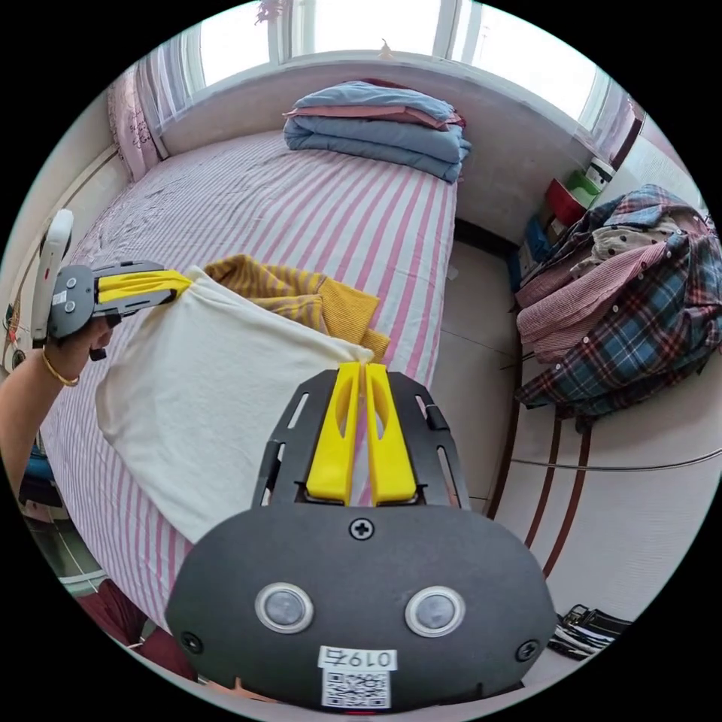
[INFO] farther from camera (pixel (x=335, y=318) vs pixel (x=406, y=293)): Pixel (x=406, y=293).
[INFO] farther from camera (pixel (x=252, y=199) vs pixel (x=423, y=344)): Pixel (x=252, y=199).
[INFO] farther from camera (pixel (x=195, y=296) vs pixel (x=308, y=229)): Pixel (x=308, y=229).
